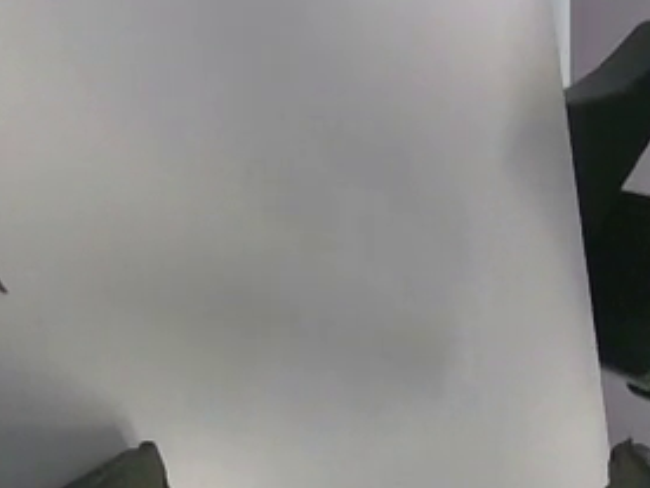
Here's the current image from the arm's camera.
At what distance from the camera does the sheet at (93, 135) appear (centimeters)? Approx. 13.7 cm
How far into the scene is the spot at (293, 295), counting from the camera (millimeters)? Approx. 183 mm
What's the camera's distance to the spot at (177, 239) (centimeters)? Approx. 15.4 cm
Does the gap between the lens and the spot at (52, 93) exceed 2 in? Yep
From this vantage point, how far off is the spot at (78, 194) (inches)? Approx. 5.3 in
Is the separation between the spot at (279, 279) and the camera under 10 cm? Nope
